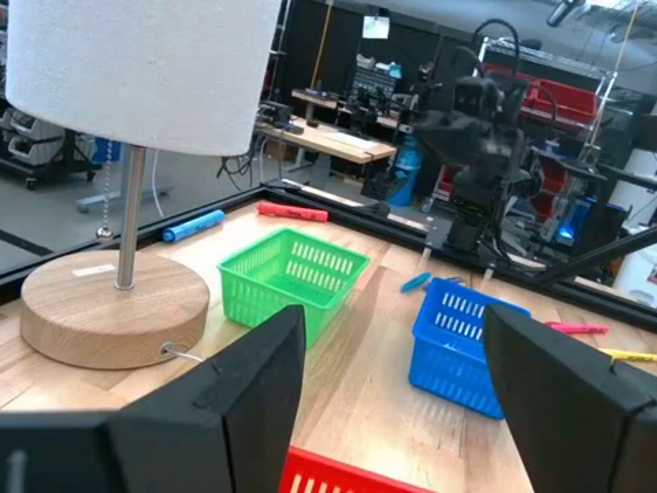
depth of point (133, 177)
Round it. about 34 centimetres
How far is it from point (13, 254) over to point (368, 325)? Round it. about 230 centimetres
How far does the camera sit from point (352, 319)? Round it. about 49 centimetres
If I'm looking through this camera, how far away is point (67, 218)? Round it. about 269 centimetres
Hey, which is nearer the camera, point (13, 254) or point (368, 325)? point (368, 325)
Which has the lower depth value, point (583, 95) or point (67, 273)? point (67, 273)
